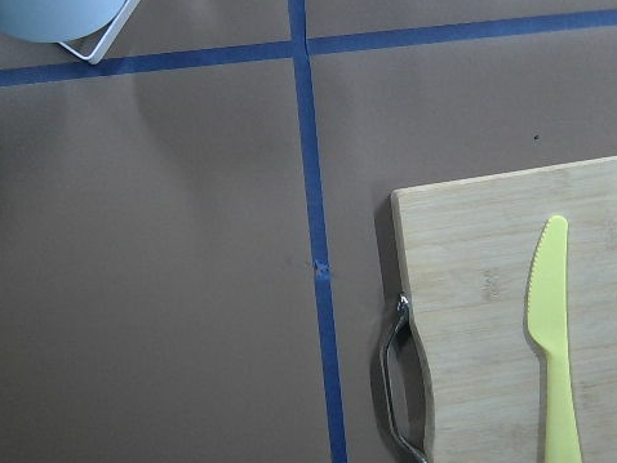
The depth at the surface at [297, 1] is 35.9 centimetres.
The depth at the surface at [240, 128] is 36.0 centimetres.
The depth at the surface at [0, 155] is 35.1 centimetres.
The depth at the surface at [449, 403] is 36.5 centimetres.
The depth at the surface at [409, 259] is 35.8 centimetres.
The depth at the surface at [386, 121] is 36.5 centimetres.
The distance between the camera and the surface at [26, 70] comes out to 35.0 centimetres.
